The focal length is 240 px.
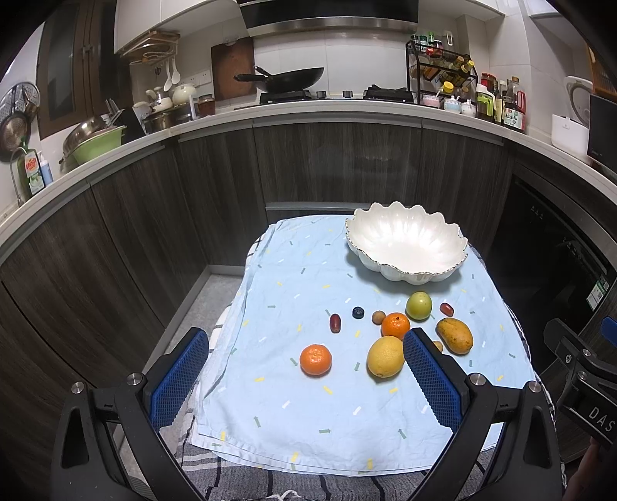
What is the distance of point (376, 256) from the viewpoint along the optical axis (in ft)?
1.73

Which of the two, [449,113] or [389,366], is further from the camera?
[449,113]

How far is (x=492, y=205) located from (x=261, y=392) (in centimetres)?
103.1

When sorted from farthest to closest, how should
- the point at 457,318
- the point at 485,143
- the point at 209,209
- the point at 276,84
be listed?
1. the point at 209,209
2. the point at 276,84
3. the point at 485,143
4. the point at 457,318

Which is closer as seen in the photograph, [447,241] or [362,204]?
[447,241]

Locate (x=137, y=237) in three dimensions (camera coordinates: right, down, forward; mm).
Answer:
(-603, -89, 695)

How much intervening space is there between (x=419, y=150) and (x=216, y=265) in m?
1.09

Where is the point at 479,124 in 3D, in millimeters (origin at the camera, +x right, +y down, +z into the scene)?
(599, -475, 545)

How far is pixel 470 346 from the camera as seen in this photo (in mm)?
291

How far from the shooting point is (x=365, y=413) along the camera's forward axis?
0.26 metres

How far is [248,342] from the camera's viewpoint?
1.209ft

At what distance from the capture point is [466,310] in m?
0.37

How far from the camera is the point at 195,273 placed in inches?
43.22

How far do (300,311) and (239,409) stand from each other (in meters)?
0.20

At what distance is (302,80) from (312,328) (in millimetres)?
971

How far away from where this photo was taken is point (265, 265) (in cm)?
51.9

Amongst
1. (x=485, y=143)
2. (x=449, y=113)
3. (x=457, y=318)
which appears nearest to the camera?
(x=457, y=318)

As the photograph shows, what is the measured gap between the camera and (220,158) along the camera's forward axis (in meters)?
0.83

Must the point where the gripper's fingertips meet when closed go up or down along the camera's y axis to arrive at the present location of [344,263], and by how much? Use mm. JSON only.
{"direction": "up", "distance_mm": 31}

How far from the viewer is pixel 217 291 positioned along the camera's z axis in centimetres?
116.3

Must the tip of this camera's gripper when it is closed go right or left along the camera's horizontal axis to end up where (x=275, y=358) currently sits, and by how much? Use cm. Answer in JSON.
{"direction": "left", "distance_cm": 4.7}

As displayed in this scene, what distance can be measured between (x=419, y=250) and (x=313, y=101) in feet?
1.83

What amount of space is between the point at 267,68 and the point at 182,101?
1.712ft

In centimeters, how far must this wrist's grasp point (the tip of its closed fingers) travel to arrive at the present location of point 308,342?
25.3

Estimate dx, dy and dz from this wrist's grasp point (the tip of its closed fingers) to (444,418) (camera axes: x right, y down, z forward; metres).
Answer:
(0.051, 0.022, -0.070)

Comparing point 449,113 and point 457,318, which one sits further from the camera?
point 449,113

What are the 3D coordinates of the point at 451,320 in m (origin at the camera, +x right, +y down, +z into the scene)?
(0.246, 0.099, 0.336)
